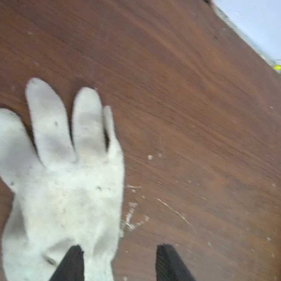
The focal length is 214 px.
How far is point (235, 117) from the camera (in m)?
0.298
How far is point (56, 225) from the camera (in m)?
0.183
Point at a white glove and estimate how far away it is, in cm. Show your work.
Pixel: (61, 192)
Edge pixels: (11, 211), (123, 192)
Size in the image = √((123 - 11)² + (211 - 192)²) = 114 px
Real size ≈ 10.0 cm
Distance from the camera = focal length × real size / size in the image = 214 × 10.0 / 114 = 18.8 cm
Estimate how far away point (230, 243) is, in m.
0.284
